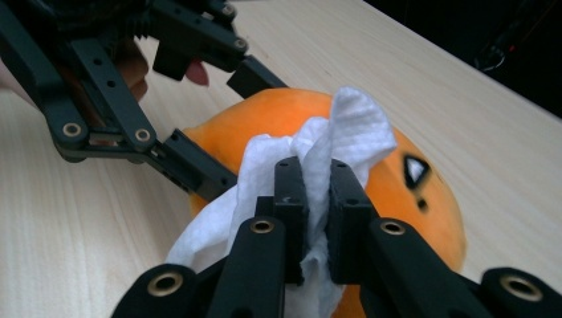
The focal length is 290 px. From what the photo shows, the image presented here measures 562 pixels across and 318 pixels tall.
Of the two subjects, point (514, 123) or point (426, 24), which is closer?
point (514, 123)

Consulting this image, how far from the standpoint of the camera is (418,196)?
11.0 cm

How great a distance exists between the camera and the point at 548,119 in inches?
14.76

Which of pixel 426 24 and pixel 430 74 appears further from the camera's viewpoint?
pixel 426 24

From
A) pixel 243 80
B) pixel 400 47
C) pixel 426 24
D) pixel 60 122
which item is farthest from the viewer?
pixel 426 24

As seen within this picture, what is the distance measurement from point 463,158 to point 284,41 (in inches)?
10.51

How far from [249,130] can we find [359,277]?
0.234ft

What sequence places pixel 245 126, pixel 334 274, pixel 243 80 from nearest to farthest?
pixel 334 274
pixel 245 126
pixel 243 80

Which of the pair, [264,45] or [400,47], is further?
[400,47]

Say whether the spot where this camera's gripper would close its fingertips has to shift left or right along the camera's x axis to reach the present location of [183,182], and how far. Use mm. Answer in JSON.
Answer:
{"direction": "left", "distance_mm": 43}

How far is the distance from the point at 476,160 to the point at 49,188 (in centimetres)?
37.1

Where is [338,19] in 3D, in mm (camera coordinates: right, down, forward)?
(100, -241, 495)

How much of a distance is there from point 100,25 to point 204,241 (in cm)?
10.8

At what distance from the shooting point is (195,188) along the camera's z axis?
0.348 ft

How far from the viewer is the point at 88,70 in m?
0.112

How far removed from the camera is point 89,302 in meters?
0.154

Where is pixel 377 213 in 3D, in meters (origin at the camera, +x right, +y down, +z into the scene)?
(0.025, 0.014, 0.075)

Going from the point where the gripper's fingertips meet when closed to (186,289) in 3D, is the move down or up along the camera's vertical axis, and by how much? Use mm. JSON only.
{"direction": "down", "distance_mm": 18}

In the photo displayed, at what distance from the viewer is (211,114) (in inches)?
10.81

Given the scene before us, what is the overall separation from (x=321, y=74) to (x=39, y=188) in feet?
0.974

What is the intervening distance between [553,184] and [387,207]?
295 mm

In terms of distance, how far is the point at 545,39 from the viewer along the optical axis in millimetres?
1404

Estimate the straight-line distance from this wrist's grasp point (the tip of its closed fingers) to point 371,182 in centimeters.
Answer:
2.7

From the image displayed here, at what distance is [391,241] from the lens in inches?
2.47

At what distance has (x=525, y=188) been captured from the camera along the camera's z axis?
0.276m

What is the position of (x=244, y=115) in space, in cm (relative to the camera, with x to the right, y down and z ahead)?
(-1.6, -1.9, 13.0)

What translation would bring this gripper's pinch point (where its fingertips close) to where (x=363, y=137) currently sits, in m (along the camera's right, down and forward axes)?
(0.024, -0.015, 0.002)
